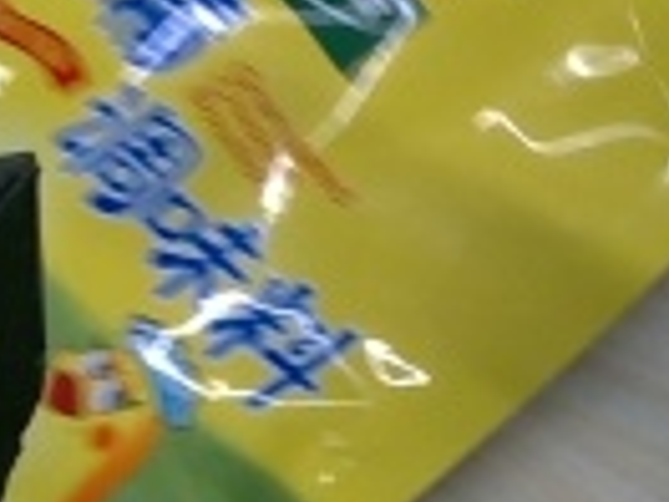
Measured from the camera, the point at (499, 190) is 17.4 cm away.
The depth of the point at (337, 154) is 18.3 cm.
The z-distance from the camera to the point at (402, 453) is 16.7 cm.
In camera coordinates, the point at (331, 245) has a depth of 17.8 cm.
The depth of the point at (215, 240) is 17.9 cm.
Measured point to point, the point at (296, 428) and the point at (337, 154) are 4.5 cm apart.
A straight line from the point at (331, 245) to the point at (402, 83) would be 3.0 cm long.
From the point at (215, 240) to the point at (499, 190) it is 4.6 cm.
